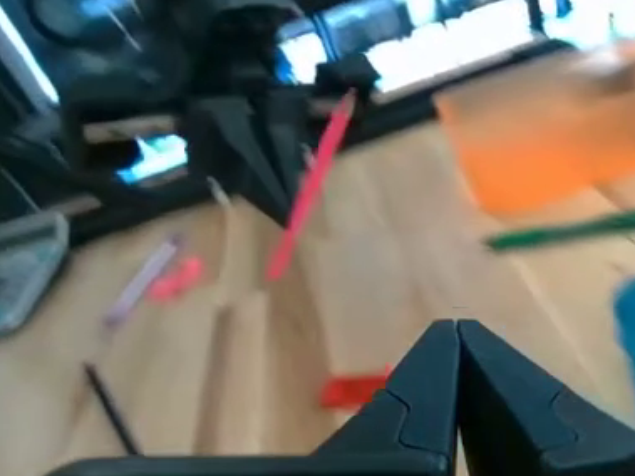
> Find the distance between pixel [290, 382] and the camera.
approx. 13.3 inches
> How far away does pixel [27, 151] sit from the point where this was shot?
approx. 23.9 inches
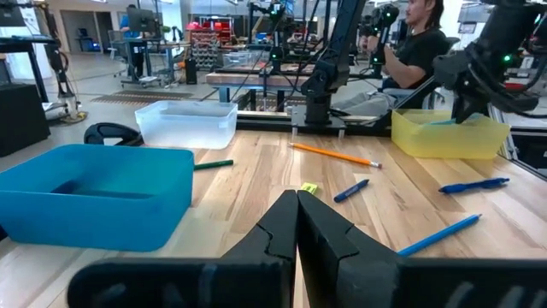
> Find the distance between pixel [464, 213] and the camera.
approx. 14.4 inches
> How far away does pixel [485, 155] sit from the point where this was shot?
approx. 20.8 inches
